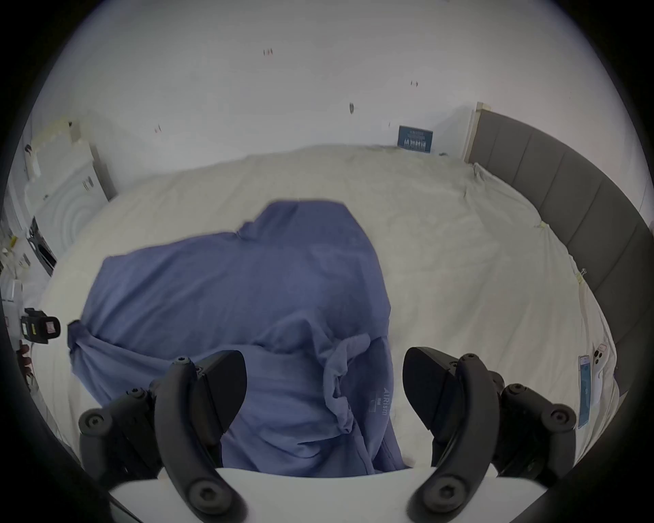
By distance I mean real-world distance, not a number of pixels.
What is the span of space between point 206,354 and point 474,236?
1.569 ft

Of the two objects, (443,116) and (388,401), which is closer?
(388,401)

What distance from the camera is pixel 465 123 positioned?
2.065ft

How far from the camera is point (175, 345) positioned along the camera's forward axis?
18.7 centimetres

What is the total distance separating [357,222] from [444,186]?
34.0cm

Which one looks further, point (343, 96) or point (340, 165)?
point (343, 96)

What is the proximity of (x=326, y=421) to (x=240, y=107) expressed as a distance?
1.019 meters

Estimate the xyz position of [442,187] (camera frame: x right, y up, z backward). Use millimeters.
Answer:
(319, 208, -451)

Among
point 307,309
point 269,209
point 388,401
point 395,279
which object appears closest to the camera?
point 388,401

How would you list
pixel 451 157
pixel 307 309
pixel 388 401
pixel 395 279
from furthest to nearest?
pixel 451 157 → pixel 395 279 → pixel 307 309 → pixel 388 401

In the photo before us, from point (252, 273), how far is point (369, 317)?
0.557 feet

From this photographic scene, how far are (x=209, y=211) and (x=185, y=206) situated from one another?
0.127 metres

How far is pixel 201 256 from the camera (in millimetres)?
288

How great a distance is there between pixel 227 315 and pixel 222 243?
144 mm

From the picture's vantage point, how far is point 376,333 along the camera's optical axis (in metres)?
0.197

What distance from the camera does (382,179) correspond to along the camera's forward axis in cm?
47.0

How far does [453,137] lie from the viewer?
697 mm

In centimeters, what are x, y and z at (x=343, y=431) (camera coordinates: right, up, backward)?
(1.6, -15.9, -13.6)

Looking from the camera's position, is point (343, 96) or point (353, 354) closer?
point (353, 354)

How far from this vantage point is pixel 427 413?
2.60 inches

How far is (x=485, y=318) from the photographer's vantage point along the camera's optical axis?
0.668 feet

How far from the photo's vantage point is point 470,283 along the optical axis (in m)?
0.242

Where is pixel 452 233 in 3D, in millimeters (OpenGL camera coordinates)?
(239, 54, -317)
